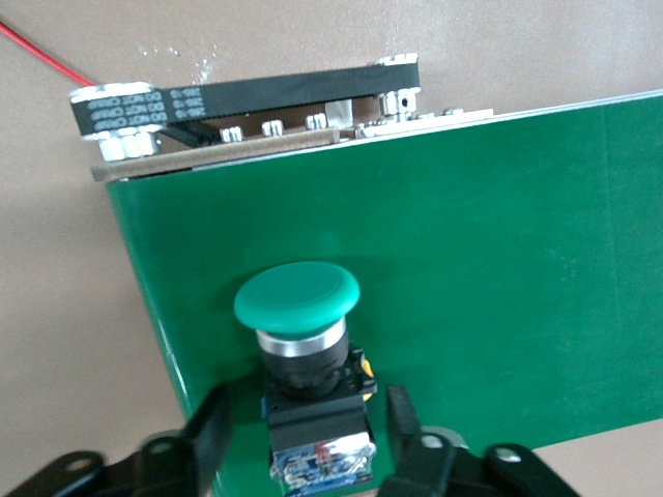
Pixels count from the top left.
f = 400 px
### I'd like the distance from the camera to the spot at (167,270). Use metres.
0.14

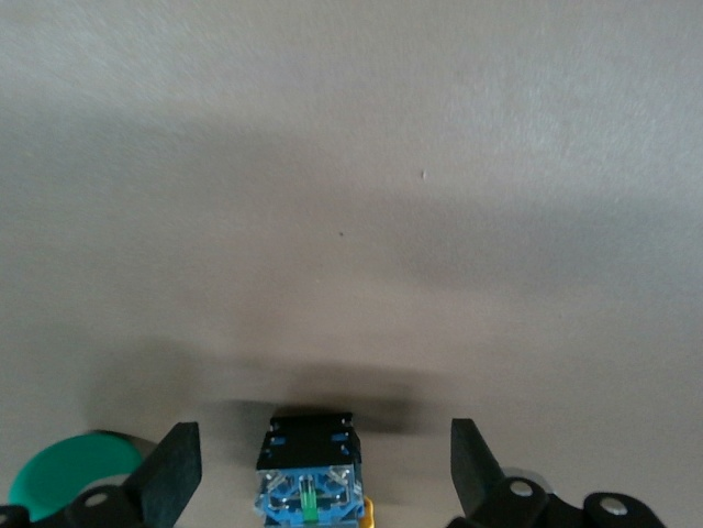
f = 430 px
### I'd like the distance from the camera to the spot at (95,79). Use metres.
0.13

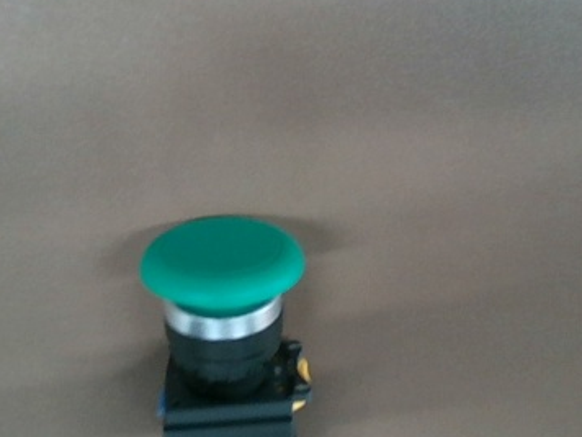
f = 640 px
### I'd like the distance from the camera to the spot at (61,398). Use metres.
0.18

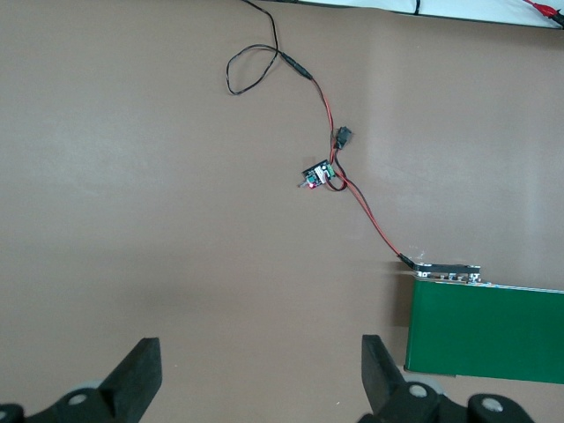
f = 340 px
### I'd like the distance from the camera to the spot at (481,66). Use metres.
0.60

